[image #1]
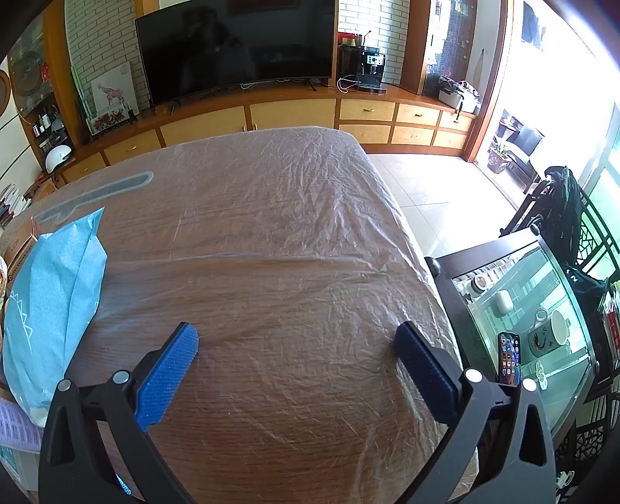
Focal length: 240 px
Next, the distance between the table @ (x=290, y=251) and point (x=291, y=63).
1.602 m

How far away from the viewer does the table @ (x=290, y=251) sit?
0.145 m

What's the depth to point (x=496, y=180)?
1.559 m

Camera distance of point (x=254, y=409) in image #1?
0.093 m

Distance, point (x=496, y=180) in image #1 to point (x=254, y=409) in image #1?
2.514 m

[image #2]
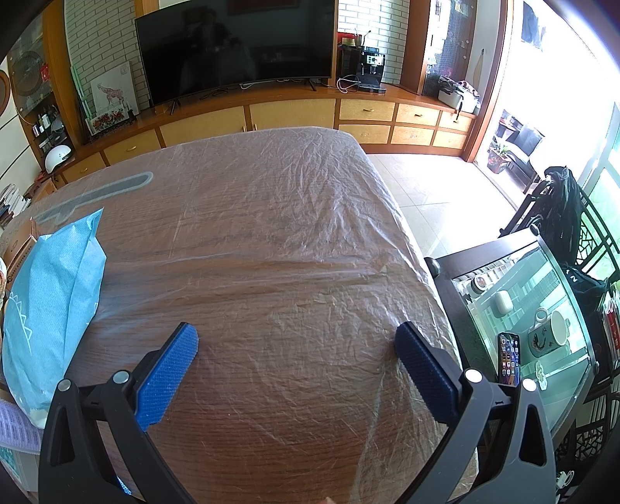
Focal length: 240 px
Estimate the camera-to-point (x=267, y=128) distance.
1.331 m

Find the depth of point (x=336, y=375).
0.103 m

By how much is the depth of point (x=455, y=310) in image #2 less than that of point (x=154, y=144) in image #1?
0.810 m

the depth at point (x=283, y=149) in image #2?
0.217 m

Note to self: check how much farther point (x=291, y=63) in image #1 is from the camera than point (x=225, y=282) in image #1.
1.004 m

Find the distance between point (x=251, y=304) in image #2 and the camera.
0.124 m

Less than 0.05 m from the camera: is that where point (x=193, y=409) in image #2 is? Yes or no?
no

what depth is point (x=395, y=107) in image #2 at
1.332 m

